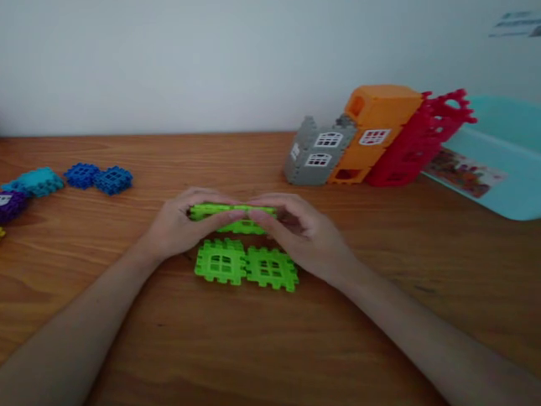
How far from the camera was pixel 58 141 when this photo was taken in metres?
0.479

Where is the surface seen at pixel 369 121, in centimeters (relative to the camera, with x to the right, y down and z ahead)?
(12.0, -13.9, 38.5)

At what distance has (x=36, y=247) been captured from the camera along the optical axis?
0.965ft

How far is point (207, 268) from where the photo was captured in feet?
1.051

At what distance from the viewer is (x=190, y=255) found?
35.0cm

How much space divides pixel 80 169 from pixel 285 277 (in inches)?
15.23

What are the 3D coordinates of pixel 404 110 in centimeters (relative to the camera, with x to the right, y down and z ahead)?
(15.5, -15.2, 38.2)

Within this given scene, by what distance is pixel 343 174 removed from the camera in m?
0.539

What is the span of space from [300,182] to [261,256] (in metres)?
0.184

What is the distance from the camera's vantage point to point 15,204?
295mm

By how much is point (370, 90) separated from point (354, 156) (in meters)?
0.122

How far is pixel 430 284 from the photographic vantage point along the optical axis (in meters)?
0.395

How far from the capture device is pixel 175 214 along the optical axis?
0.306 meters

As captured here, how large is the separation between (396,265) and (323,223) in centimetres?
12.0

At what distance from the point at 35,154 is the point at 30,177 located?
0.156 meters

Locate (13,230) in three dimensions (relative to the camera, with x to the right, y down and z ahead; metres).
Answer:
(-0.368, 0.071, 0.303)

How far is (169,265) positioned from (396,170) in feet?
1.235

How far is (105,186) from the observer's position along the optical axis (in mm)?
374
